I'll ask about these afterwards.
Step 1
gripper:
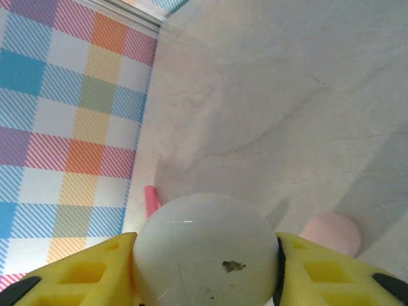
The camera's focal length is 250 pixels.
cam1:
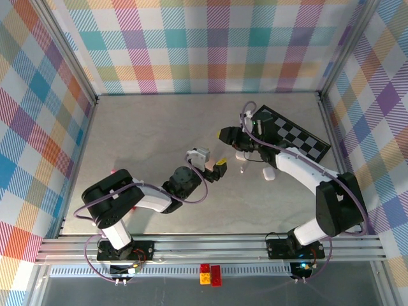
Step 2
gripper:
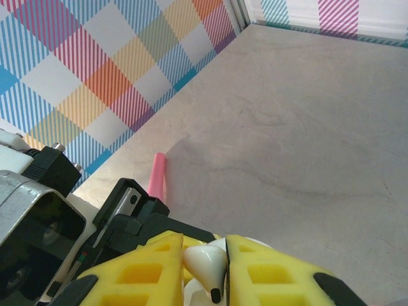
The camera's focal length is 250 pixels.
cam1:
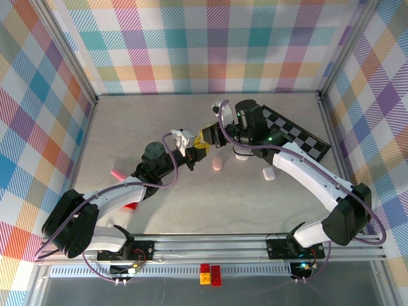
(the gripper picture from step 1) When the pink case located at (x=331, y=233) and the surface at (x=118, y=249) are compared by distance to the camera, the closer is the surface at (x=118, y=249).
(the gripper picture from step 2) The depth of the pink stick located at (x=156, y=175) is 0.505 m.
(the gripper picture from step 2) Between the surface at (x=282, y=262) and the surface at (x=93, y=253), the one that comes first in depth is the surface at (x=282, y=262).
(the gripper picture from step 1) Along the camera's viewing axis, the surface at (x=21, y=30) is 0.583 m out.
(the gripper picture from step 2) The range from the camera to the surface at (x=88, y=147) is 0.675 m.
